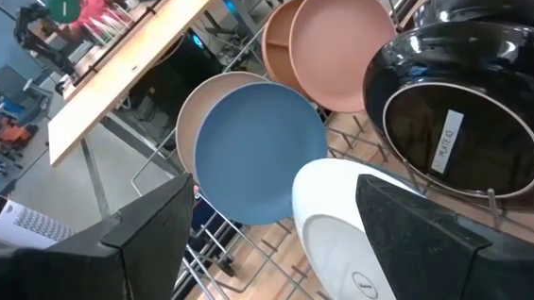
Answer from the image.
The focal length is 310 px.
> Looking at this photo, what's the depth of the white dish at [343, 260]? Answer in centimetres. Number only.
26.6
> By how much, and which way, is the white dish at [343, 260] off to the side of the gripper? Answer in centimetres.
right by 7.2
> Determine the vertical component, in the gripper camera image, of the white dish at [343, 260]'s offset from the gripper's pointing line. Answer in centimetres.
down by 14.1
